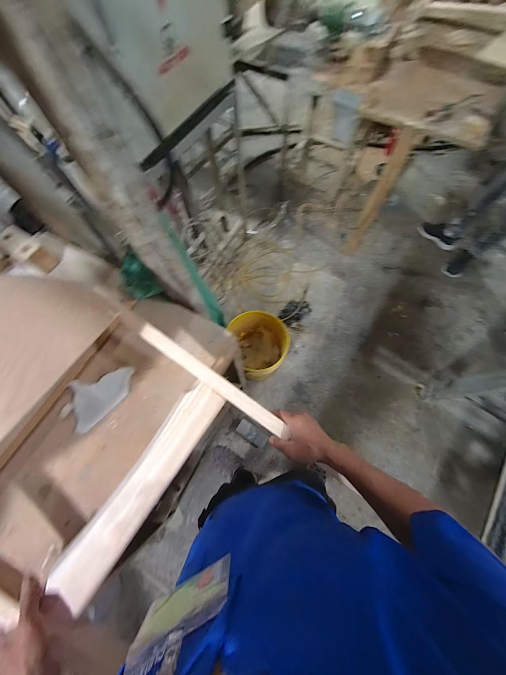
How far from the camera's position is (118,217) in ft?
1.457

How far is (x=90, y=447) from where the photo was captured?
1.963 ft

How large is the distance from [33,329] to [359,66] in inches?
77.40

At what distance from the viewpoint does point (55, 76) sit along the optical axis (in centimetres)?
25.0

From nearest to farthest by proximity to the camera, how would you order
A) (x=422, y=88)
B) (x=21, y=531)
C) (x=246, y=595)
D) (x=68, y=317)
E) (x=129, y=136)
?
(x=246, y=595), (x=129, y=136), (x=68, y=317), (x=21, y=531), (x=422, y=88)

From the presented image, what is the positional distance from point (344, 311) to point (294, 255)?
0.557 m

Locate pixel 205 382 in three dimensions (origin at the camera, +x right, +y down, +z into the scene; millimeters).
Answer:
(-99, 94, 522)

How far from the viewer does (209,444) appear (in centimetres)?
138.8

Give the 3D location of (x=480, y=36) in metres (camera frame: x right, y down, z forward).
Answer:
(1.161, -1.537, 1.265)

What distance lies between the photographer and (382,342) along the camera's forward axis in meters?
1.631

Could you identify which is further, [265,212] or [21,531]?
[265,212]

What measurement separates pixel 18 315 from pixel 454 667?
544 millimetres

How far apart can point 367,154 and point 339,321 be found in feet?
4.758

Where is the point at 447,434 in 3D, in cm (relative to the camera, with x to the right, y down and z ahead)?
(112.9, 56.3, 143.7)

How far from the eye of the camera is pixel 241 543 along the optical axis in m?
0.325

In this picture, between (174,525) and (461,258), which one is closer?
(174,525)

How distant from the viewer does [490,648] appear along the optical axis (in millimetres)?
163

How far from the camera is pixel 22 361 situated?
1.114ft

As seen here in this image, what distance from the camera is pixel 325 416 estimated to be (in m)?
1.461

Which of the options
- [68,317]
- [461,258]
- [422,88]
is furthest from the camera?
[461,258]

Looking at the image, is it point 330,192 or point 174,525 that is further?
point 330,192

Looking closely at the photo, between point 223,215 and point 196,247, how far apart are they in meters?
0.408

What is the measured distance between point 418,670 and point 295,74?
2241mm
